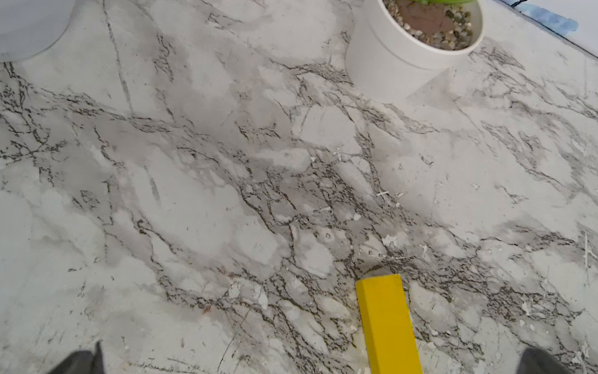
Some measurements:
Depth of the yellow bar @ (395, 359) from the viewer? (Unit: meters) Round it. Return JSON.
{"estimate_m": 0.28}
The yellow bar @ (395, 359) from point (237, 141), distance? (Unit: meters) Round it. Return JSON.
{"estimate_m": 0.17}
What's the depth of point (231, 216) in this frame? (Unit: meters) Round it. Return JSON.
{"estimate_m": 0.30}
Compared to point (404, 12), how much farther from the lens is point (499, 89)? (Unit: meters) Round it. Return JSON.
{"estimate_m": 0.12}
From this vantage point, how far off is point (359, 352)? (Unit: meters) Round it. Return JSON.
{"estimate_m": 0.30}
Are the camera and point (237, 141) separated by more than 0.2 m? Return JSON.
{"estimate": true}
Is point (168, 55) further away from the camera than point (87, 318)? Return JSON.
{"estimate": true}
